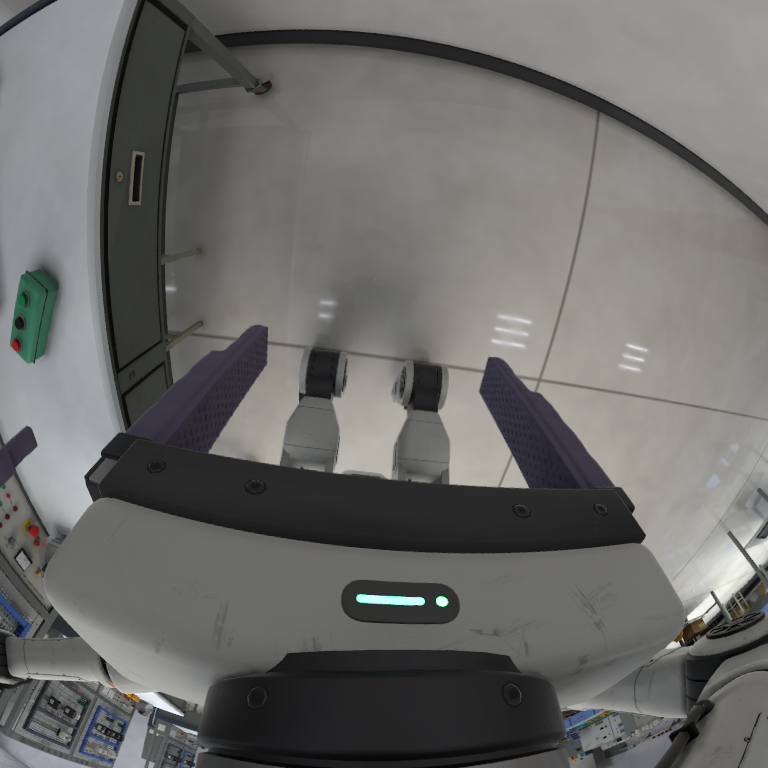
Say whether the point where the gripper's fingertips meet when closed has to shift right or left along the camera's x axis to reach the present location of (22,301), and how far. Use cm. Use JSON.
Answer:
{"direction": "left", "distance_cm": 55.3}

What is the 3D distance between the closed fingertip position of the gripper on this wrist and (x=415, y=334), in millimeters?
1102

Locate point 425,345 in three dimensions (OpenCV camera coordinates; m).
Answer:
(0.152, -0.141, 1.310)

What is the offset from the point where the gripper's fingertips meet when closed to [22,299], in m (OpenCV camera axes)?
(-0.552, -0.116, 0.137)

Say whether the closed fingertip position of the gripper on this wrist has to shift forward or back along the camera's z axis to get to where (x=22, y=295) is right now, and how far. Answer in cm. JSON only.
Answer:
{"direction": "forward", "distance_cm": 13.5}

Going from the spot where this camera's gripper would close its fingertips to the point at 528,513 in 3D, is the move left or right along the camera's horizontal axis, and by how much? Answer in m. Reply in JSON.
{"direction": "right", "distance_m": 0.036}

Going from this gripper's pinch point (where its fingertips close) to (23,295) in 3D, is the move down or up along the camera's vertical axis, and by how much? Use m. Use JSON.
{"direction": "up", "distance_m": 0.122}

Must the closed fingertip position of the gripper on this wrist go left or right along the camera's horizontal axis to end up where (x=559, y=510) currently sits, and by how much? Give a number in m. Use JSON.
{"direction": "right", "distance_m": 0.046}

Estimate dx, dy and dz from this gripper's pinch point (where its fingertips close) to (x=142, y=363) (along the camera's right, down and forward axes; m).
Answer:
(-0.483, -0.027, 0.407)

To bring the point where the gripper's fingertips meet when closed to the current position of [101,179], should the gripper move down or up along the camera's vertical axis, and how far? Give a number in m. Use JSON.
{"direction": "up", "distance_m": 0.290}

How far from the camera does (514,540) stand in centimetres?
6.6

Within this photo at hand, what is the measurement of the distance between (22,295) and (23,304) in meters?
0.014

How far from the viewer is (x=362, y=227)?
3.687 feet

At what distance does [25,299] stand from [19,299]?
15mm

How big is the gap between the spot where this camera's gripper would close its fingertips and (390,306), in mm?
1069

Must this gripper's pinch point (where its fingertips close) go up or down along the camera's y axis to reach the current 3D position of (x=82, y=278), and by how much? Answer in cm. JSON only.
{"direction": "up", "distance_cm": 14.7}

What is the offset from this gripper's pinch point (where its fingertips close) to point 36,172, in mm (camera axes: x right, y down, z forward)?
(-557, -327, 105)

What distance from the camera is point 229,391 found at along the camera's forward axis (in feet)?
0.475

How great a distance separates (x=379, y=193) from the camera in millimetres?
1075
